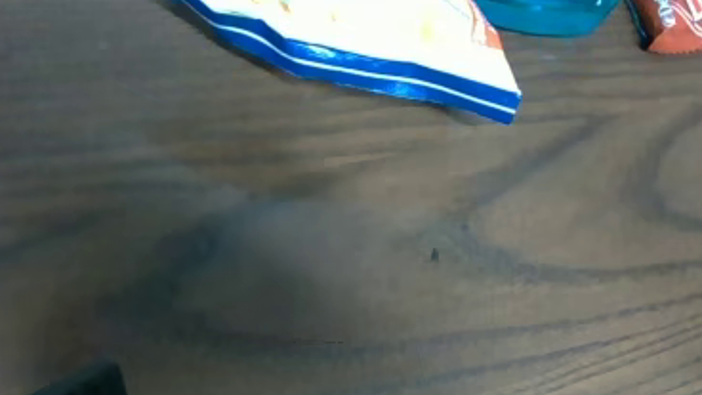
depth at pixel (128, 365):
20.4 cm
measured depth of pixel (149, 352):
20.7 cm
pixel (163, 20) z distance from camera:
24.9 cm
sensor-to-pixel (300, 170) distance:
23.9 cm
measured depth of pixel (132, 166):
22.7 cm
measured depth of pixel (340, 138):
24.7 cm
